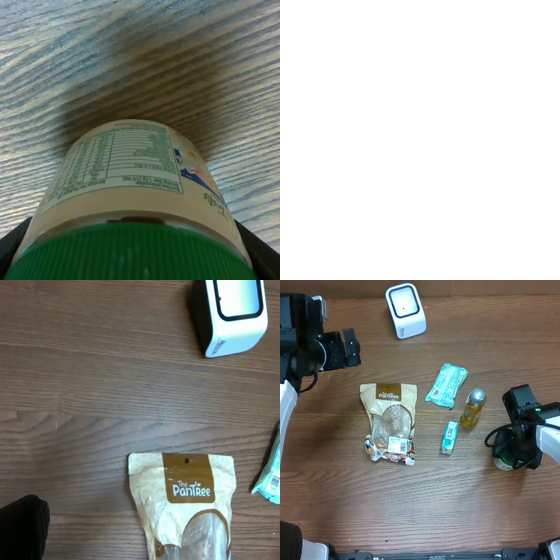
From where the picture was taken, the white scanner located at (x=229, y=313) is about 32.3 cm away.
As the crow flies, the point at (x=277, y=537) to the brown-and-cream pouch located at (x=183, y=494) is 17.1 cm.
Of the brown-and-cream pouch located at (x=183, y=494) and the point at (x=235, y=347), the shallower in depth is the brown-and-cream pouch located at (x=183, y=494).
